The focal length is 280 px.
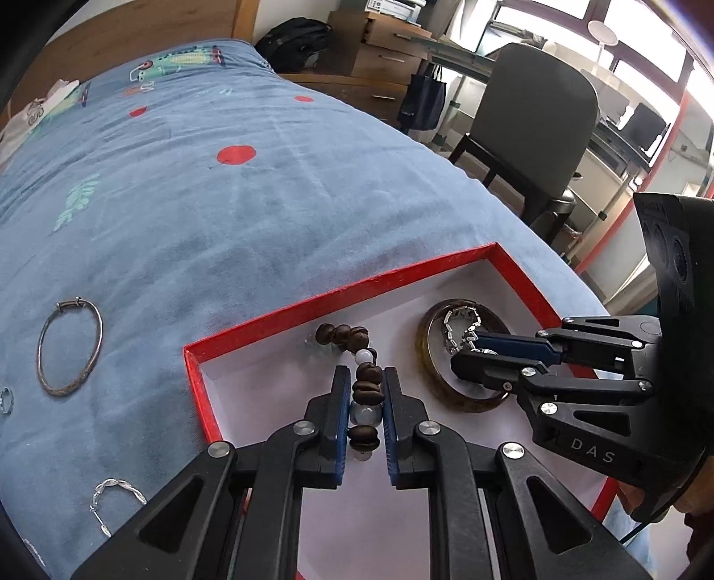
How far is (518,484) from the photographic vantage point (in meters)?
0.049

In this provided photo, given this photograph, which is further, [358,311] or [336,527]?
[358,311]

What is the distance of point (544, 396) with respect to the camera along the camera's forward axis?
9.5cm

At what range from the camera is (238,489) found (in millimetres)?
60

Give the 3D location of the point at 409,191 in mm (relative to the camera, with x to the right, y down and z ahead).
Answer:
(46, -110, 252)

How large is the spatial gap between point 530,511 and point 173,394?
0.480ft

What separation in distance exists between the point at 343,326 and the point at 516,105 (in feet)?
3.054

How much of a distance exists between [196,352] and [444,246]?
7.49 inches

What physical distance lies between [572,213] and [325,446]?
1.512m

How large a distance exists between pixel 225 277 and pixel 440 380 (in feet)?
0.455

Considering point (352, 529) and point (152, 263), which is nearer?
point (352, 529)

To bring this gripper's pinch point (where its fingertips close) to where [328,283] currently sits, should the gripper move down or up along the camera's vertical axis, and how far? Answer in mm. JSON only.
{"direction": "up", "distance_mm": 48}

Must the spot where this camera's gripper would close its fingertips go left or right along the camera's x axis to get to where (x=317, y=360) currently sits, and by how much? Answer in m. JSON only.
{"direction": "left", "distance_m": 0.023}

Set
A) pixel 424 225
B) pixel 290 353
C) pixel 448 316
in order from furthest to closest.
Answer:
pixel 424 225 → pixel 448 316 → pixel 290 353

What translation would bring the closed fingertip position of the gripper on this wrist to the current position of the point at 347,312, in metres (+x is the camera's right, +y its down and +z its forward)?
(-0.008, -0.030, 0.014)

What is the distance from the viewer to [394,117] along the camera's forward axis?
1419 mm

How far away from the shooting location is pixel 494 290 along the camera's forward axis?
19.2 centimetres

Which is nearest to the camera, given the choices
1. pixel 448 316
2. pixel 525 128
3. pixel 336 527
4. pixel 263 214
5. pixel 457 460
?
pixel 457 460

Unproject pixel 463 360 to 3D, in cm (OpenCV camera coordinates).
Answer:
(5.6, 3.1, 14.2)

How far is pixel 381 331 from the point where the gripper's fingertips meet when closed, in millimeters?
36

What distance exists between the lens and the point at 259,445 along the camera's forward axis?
0.073 meters

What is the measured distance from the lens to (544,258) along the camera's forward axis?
267 mm

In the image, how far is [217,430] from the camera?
3.55 inches

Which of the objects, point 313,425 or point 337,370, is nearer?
point 313,425

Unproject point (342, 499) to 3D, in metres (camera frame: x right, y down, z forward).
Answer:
(-0.009, 0.091, 0.104)

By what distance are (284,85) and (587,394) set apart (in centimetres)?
77.1

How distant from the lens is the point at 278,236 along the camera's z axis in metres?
0.180
